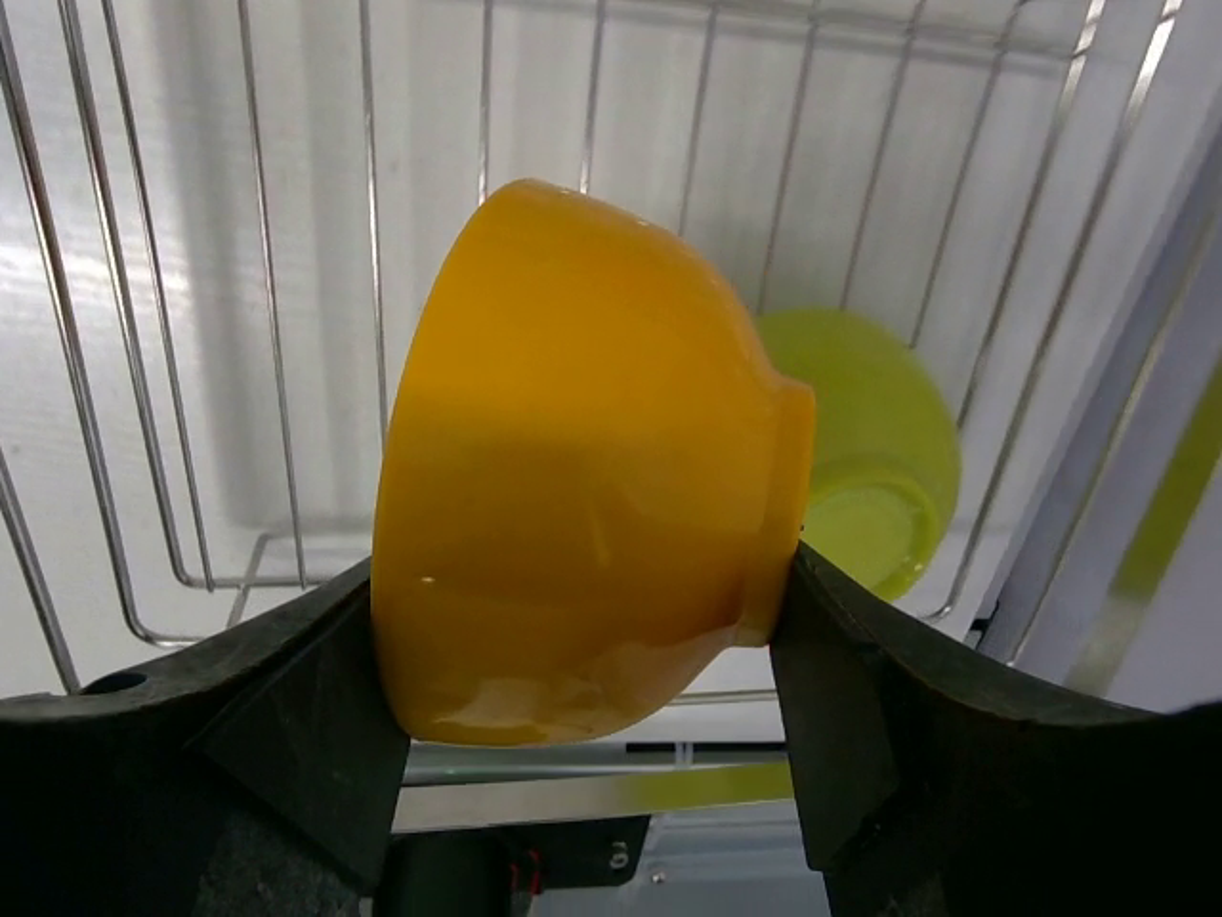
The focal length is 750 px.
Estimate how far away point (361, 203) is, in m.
0.235
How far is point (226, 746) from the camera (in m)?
0.072
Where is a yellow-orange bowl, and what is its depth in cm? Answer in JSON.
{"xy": [575, 480], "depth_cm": 10.4}
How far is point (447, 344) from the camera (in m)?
0.102
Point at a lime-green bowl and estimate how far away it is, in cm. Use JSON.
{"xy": [869, 461], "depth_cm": 21.8}
